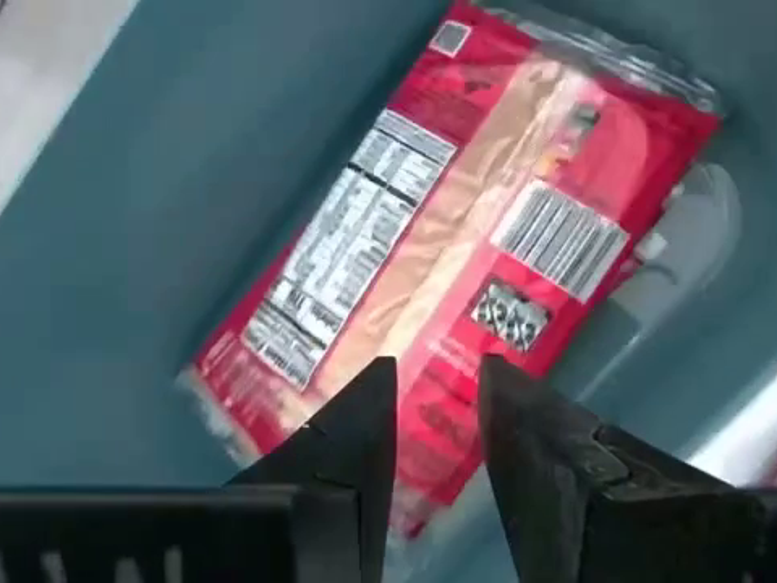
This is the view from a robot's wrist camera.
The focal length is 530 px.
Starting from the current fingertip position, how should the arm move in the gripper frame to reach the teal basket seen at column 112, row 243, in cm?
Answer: left 10.7, up 1.1, forward 8.0
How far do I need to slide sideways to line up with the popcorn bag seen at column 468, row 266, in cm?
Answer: right 1.8
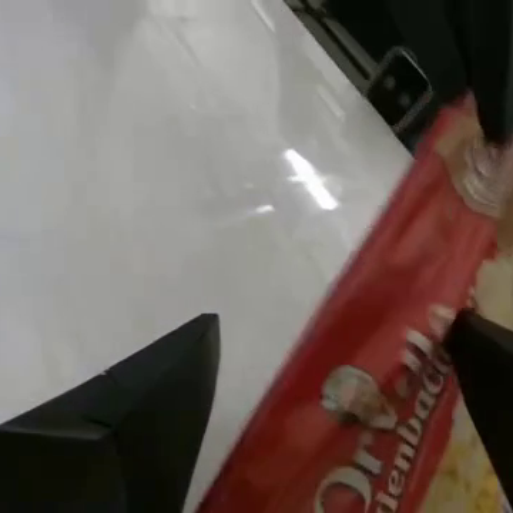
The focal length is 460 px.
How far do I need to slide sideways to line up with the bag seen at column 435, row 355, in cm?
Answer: right 2.0
